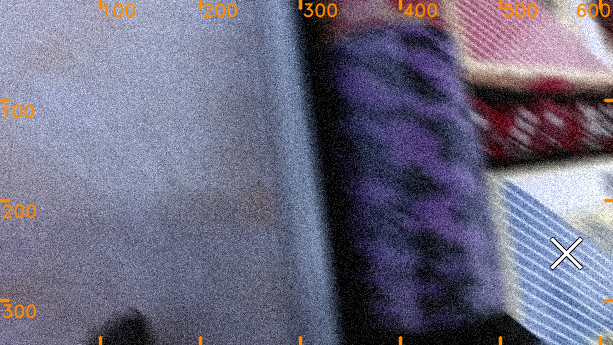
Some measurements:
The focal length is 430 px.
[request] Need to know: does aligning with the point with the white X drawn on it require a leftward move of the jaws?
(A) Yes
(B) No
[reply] B
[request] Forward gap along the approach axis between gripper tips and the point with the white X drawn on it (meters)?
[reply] 0.020m
